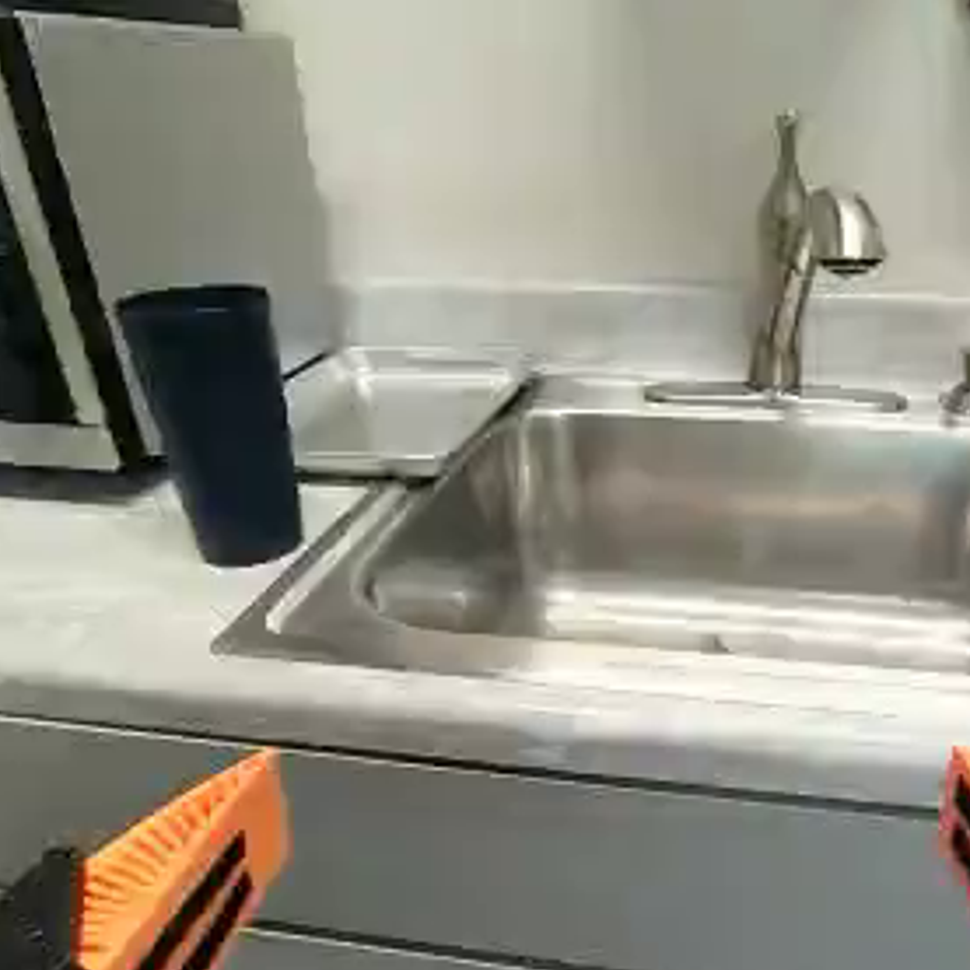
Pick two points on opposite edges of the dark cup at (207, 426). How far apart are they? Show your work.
Physical size ≈ 7.5 cm
Edge pixels: (162, 435), (286, 413)
Size in the image = √((286 - 162)² + (435 - 413)²) = 126 px
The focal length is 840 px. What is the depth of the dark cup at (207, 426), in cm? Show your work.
Distance from the camera = focal length · physical size / size in the image = 840 · 7.5 / 126 = 50.0 cm
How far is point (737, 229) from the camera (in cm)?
87.8
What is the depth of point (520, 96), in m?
0.846
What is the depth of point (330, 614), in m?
0.510
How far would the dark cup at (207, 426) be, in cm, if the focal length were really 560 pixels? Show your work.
Distance from the camera = focal length · physical size / size in the image = 560 · 7.5 / 126 = 33.3 cm
